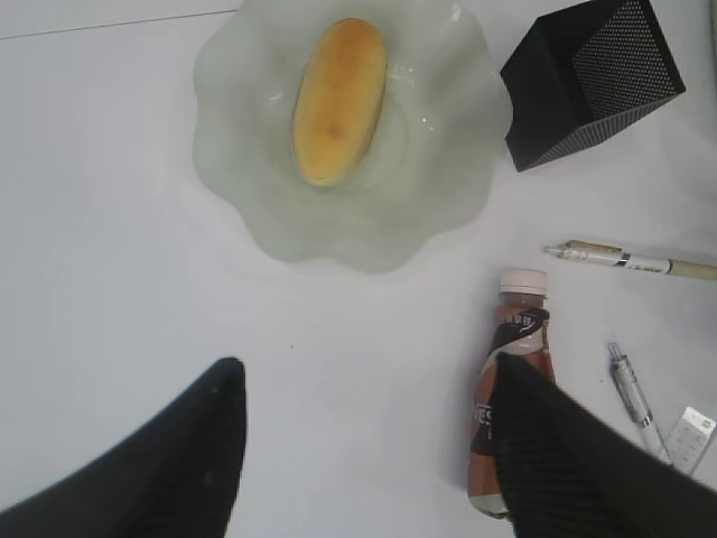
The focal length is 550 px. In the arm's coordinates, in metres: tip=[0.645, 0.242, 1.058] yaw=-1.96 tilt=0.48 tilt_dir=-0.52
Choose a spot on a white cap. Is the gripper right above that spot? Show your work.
White cap: at (517, 280)
Where the gripper would land: (336, 337)
Offset right in the picture ≈ 0.124 m
Offset up in the picture ≈ 0.042 m
Picture right, in the arm's axes = (cos(yaw), sin(yaw)) = (cos(-1.96), sin(-1.96)) = (-0.379, -0.925)
Picture up, in the arm's axes = (-sin(yaw), cos(yaw)) = (0.925, -0.379)
Move = offset right · picture right + offset up · picture up = 0.124 · (-0.379, -0.925) + 0.042 · (0.925, -0.379) = (-0.008, -0.131) m
New position = tip + move = (0.645, 0.242) + (-0.008, -0.131) = (0.637, 0.111) m
Length of the move = √((-0.008)² + (-0.131)²) = 0.131 m
Lined up (within 0.02 m)? 0.131 ≥ 0.02, so no
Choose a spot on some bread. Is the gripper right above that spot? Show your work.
Bread: at (340, 101)
Where the gripper would land: (336, 337)
Offset right in the picture ≈ -0.001 m
Offset up in the picture ≈ 0.156 m
Picture right, in the arm's axes = (cos(yaw), sin(yaw)) = (cos(-1.96), sin(-1.96)) = (-0.379, -0.925)
Picture up, in the arm's axes = (-sin(yaw), cos(yaw)) = (0.925, -0.379)
Move = offset right · picture right + offset up · picture up = -0.001 · (-0.379, -0.925) + 0.156 · (0.925, -0.379) = (0.145, -0.058) m
New position = tip + move = (0.645, 0.242) + (0.145, -0.058) = (0.790, 0.184) m
Length of the move = √(0.145² + (-0.058)²) = 0.156 m
Lined up (within 0.02 m)? 0.156 ≥ 0.02, so no
